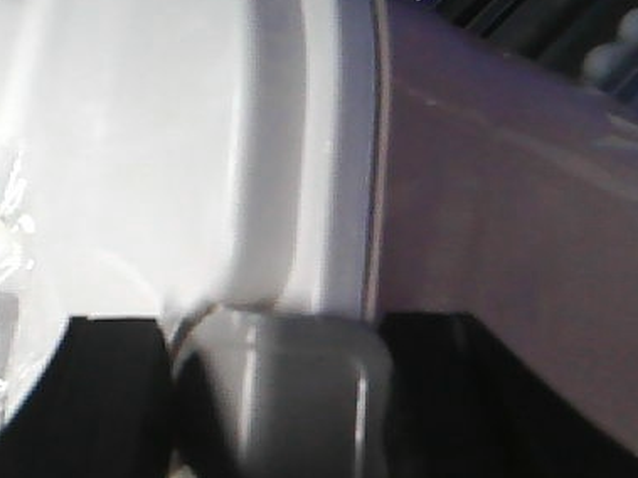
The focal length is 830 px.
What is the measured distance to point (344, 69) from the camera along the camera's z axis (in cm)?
11.9

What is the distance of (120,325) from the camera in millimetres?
105

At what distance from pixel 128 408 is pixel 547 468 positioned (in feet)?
0.136

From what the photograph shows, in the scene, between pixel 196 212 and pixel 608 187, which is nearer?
pixel 196 212

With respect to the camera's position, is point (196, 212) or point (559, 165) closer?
point (196, 212)

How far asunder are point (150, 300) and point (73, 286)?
0.095ft

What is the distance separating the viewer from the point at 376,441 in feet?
0.337

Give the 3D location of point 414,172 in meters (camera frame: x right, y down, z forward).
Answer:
(0.015, -0.010, 0.129)

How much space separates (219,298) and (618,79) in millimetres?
452

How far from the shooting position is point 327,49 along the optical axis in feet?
0.394

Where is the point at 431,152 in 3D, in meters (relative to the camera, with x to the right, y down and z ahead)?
(0.018, -0.014, 0.132)

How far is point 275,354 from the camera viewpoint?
4.10 inches

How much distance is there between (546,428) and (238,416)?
3.6 cm

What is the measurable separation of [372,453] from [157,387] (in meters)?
0.027

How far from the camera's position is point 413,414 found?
0.307 ft

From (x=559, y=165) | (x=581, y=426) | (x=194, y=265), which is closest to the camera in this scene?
(x=581, y=426)

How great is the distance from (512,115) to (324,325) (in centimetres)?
6.7

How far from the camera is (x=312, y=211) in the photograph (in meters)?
0.118

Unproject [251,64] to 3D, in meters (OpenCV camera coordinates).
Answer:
(-0.010, -0.025, 0.119)

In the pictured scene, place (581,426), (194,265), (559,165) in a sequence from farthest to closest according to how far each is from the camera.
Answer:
(559,165), (194,265), (581,426)

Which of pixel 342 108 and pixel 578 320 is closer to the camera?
pixel 342 108

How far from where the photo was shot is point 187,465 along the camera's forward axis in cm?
10.9

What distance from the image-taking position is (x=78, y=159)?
0.153 metres
